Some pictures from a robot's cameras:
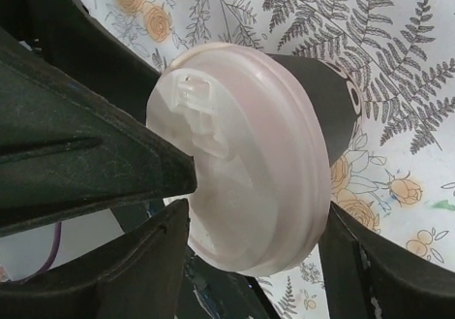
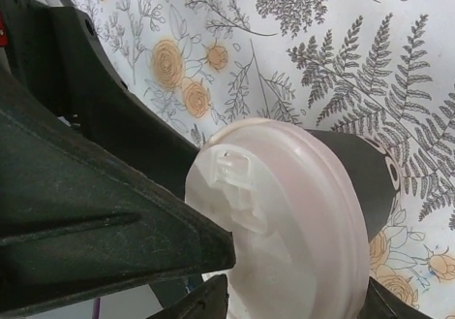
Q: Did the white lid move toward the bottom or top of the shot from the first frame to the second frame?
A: bottom
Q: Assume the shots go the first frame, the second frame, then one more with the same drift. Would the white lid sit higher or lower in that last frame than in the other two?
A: lower
